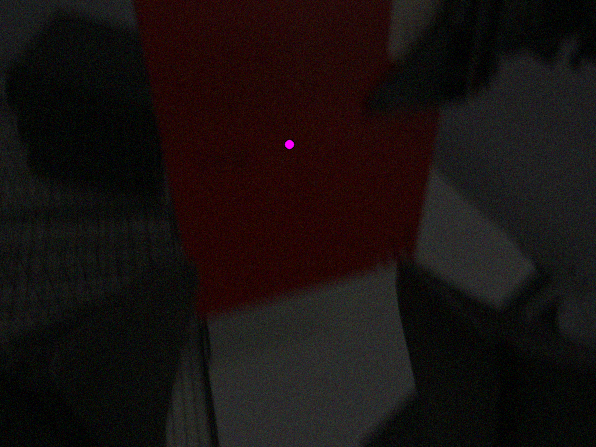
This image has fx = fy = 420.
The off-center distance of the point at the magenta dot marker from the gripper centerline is 1.3 cm to the left.
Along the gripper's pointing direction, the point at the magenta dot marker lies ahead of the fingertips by 16.9 cm.
